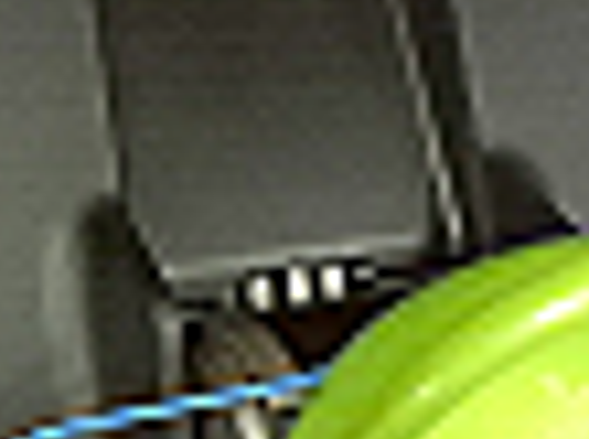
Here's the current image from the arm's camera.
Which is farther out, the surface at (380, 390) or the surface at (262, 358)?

surface at (262, 358)

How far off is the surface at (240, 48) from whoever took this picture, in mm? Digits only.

495

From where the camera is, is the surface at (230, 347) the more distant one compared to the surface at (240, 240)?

No.

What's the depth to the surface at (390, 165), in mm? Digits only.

526

